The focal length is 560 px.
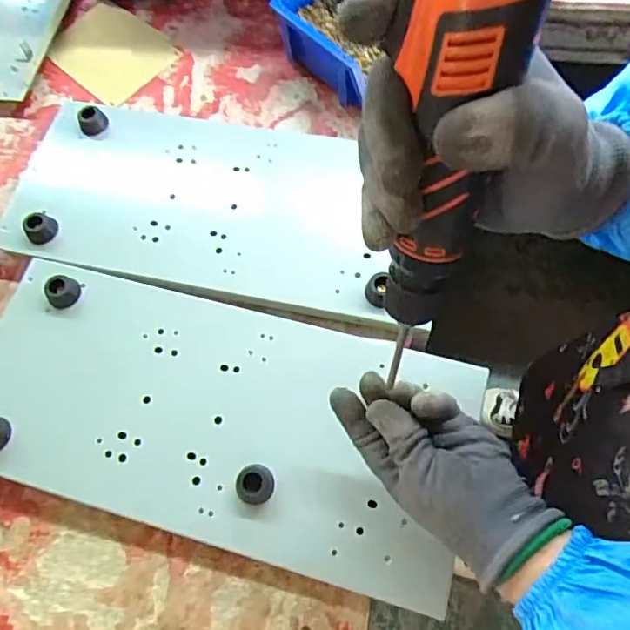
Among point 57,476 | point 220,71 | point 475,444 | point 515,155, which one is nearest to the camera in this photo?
point 515,155

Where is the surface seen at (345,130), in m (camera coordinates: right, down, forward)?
(0.033, -0.203, 0.615)

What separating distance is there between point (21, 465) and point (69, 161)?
12.48 inches

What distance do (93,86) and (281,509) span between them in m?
0.55

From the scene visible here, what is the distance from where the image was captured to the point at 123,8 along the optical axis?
0.71 metres

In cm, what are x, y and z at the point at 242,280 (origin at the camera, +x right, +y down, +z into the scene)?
(-6.9, -3.3, 53.0)

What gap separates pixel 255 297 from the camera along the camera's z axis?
524 mm

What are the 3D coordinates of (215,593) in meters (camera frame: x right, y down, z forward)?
(-0.079, 0.220, 0.441)

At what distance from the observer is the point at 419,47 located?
208 millimetres

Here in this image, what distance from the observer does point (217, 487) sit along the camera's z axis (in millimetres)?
455

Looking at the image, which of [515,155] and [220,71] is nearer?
[515,155]

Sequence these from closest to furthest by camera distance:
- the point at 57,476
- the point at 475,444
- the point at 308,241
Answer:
the point at 475,444 < the point at 57,476 < the point at 308,241

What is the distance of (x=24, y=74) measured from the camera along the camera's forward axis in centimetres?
66.3

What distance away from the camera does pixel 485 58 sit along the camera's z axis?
0.20 m

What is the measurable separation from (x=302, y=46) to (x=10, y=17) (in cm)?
39.1

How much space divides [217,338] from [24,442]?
18.4 centimetres

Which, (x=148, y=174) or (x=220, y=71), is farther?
(x=220, y=71)

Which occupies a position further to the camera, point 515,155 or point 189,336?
point 189,336

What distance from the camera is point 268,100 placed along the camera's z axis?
2.103 ft

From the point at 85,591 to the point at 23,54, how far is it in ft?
1.95

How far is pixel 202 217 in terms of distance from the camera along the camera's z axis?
557mm

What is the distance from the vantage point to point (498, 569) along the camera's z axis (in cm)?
33.0

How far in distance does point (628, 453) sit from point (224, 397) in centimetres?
34.3
